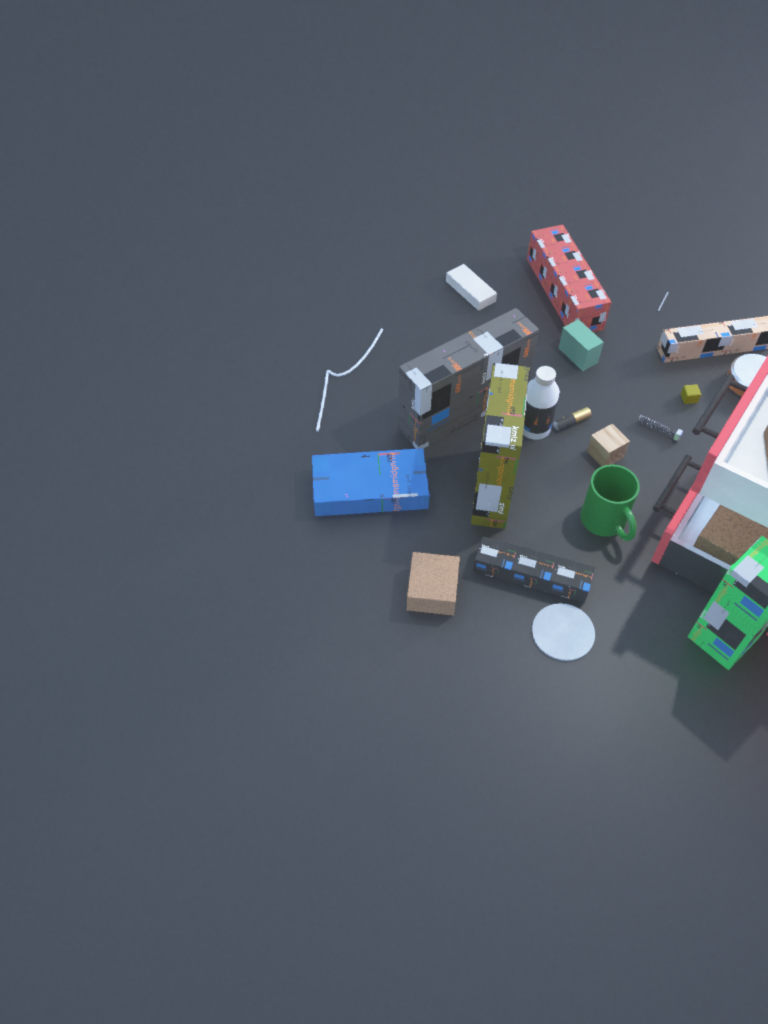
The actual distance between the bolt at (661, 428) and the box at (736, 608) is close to 1.4 ft.
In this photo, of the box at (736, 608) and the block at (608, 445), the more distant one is the block.
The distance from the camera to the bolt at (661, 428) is 5.0 ft.
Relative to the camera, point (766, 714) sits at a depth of 4.1 ft.
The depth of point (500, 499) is 4.5 ft.
